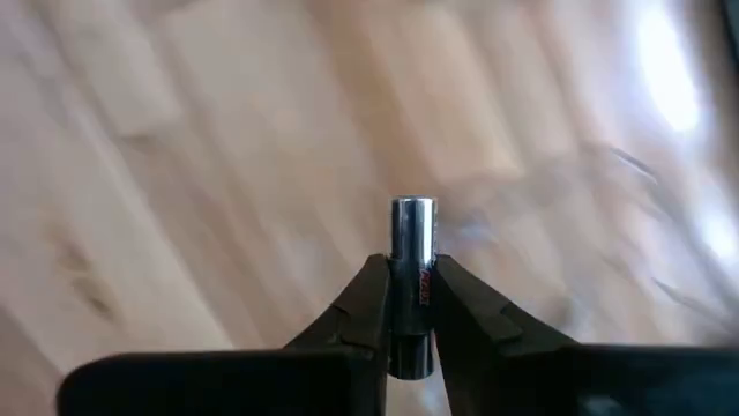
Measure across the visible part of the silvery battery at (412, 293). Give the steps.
Real size ≈ 4.9 cm
Opposite edges: (412, 197), (412, 379)
Size in the image = 379 - 197 = 182 px
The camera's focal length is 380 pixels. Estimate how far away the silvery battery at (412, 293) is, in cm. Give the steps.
Distance = focal length × real size / size in the image = 380 × 4.9 / 182 = 10.2 cm
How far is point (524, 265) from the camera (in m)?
0.271
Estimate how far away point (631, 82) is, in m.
0.272
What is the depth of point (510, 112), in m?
0.255
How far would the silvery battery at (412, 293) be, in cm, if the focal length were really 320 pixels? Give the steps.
Distance = focal length × real size / size in the image = 320 × 4.9 / 182 = 8.6 cm
